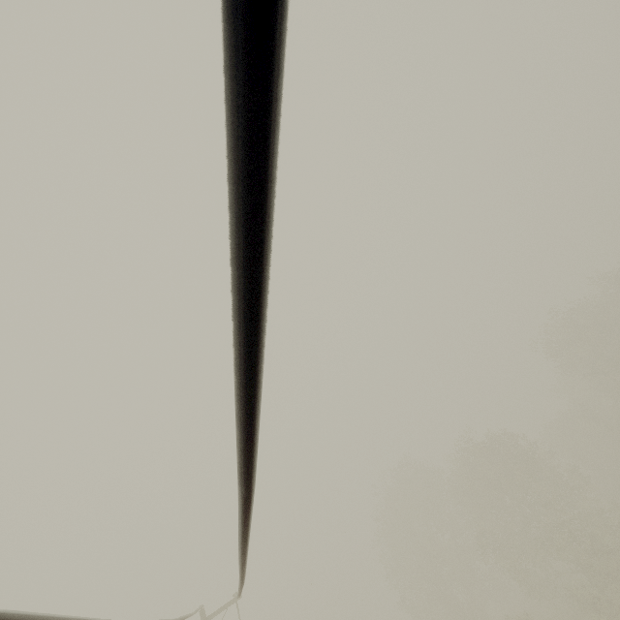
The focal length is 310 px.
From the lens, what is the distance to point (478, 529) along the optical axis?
91.7ft

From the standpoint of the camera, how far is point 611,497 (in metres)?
34.2

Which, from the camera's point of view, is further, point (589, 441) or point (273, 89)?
point (589, 441)

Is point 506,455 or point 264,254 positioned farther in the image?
point 506,455

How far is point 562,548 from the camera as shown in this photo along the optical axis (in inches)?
899

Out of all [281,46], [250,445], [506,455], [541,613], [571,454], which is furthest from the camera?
[571,454]

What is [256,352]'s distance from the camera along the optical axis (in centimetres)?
73

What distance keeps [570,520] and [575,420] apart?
794 inches

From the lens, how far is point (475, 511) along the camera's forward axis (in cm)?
2984

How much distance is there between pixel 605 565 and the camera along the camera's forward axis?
21141 millimetres

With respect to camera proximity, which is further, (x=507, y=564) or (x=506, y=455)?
(x=506, y=455)

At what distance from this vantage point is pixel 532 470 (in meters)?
25.9

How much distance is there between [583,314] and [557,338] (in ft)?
11.8

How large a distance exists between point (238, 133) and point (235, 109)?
1.1 inches

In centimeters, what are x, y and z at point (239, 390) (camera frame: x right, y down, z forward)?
(-19, 22, 85)

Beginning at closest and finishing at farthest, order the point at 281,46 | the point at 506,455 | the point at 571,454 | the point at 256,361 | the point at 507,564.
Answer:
the point at 281,46 → the point at 256,361 → the point at 507,564 → the point at 506,455 → the point at 571,454

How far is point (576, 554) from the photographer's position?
72.2 feet
